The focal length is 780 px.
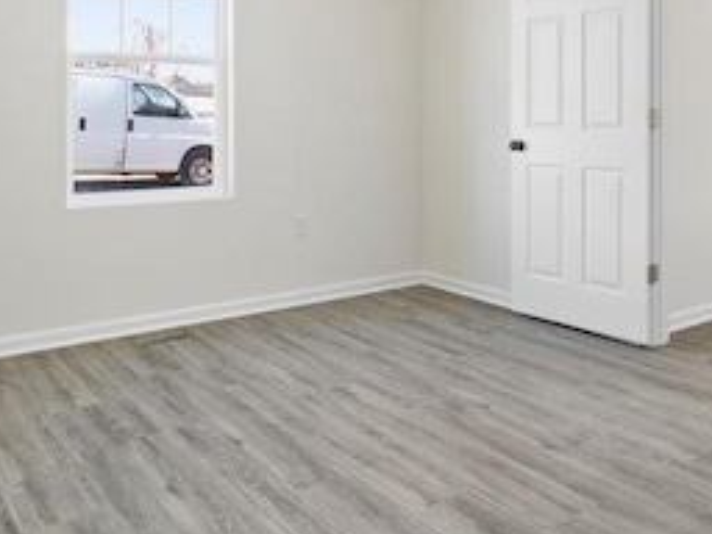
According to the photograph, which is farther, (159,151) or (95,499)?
(159,151)

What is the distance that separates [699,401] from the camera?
334 cm

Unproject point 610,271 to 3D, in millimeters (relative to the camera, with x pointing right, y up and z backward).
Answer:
(1340, 3, -4157)

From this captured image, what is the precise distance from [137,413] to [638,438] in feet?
6.31

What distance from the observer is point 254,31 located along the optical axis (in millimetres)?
4538

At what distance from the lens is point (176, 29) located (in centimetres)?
435

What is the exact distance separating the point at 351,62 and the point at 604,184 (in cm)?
184

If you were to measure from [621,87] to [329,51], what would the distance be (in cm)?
186

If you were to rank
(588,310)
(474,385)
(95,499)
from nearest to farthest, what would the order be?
1. (95,499)
2. (474,385)
3. (588,310)

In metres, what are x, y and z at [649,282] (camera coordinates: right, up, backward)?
(1.48, -0.05, -4.00)

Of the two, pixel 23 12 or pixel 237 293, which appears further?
pixel 237 293

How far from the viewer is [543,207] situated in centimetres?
448

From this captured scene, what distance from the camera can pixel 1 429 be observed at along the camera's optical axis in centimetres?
306

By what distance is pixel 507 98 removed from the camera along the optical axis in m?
4.78

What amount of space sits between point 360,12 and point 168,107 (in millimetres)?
1447

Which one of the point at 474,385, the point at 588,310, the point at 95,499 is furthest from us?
the point at 588,310

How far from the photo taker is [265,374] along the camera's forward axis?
3.68 meters

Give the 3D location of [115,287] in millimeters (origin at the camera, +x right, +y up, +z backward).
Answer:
(-1295, -86, -4260)

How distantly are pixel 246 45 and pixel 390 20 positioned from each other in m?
1.15

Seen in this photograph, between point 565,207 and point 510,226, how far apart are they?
547 mm

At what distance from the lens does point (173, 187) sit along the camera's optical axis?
4566mm

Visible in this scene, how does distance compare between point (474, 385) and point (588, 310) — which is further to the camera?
point (588, 310)

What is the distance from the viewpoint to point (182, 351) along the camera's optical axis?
4015 mm
